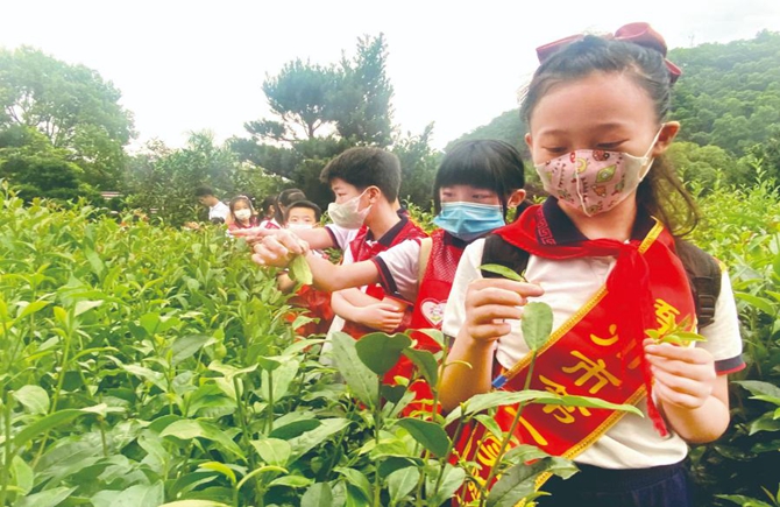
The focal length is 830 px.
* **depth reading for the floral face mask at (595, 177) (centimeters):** 97
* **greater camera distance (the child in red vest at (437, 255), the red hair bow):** child in red vest
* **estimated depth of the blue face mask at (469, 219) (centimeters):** 146
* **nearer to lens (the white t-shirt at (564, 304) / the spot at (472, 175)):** white t-shirt at (564, 304)
